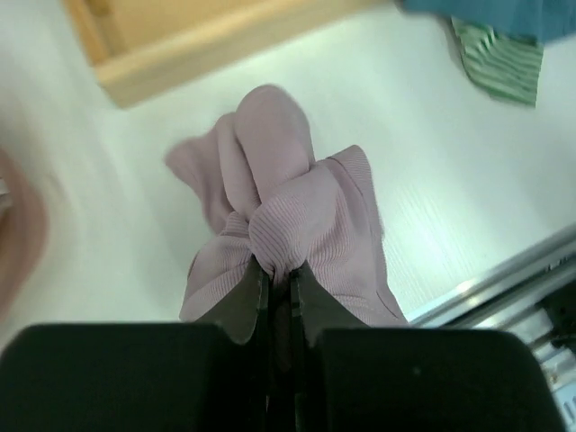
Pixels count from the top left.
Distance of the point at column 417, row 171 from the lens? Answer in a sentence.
The z-distance from the camera to the point at column 417, row 171 is 0.355 m.
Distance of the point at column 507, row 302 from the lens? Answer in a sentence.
The z-distance from the camera to the point at column 507, row 302 is 0.343 m.
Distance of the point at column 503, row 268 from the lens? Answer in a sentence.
The z-distance from the camera to the point at column 503, row 268 is 0.347 m.
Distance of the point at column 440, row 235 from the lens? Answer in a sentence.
The z-distance from the camera to the point at column 440, row 235 is 0.347 m.
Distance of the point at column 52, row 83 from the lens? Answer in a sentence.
The z-distance from the camera to the point at column 52, row 83 is 0.341 m.
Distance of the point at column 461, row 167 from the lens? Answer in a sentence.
The z-distance from the camera to the point at column 461, row 167 is 0.359 m.
